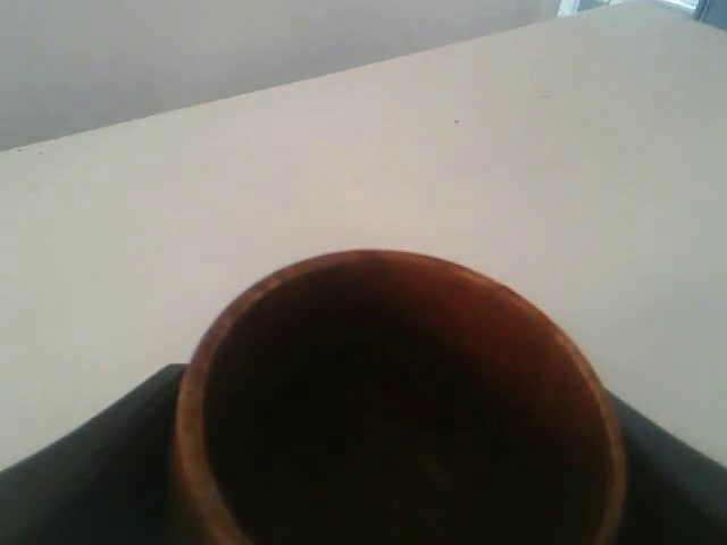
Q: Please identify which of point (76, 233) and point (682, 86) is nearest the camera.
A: point (76, 233)
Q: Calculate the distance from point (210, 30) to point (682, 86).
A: 36.1 centimeters
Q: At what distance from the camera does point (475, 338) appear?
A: 10.8 centimeters
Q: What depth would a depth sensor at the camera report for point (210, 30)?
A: 39.6 centimeters
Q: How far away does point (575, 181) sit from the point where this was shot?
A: 33.9 centimeters
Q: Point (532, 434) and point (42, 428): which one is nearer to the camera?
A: point (532, 434)
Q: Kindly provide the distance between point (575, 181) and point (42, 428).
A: 29.8 centimeters
